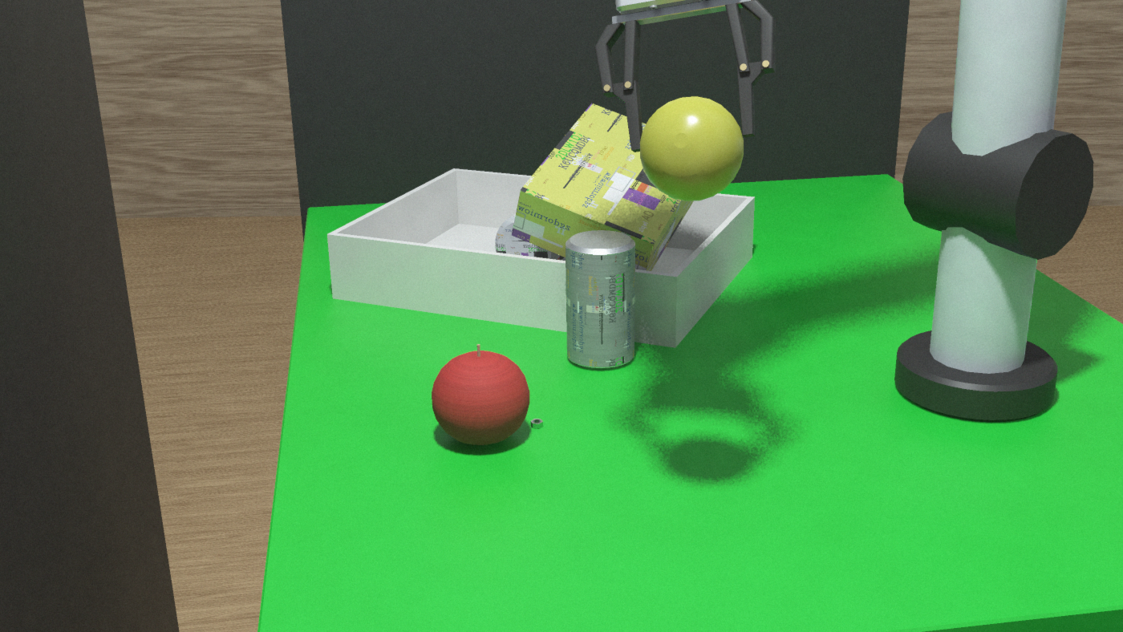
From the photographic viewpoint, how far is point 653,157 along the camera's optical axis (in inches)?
32.32

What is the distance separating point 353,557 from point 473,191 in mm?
791

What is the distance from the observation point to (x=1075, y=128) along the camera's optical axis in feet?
15.28

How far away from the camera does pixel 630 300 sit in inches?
46.20

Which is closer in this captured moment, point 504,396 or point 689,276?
point 504,396

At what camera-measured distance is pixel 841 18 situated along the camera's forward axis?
1743 mm

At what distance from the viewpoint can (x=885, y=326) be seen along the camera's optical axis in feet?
4.20

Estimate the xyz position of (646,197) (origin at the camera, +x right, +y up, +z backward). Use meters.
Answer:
(0.088, 0.123, -1.284)

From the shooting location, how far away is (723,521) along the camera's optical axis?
926mm

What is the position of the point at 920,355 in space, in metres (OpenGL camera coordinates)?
(0.325, -0.036, -1.121)

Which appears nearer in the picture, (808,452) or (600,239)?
(808,452)

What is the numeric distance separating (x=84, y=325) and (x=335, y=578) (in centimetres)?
76.6

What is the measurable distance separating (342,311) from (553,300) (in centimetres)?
24.0

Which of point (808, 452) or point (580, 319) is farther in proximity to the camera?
point (580, 319)

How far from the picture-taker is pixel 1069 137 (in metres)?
1.00

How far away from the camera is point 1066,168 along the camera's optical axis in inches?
39.98

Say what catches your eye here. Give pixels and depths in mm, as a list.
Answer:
- can (600, 299): 1158 mm

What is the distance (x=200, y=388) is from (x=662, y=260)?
2.15 m
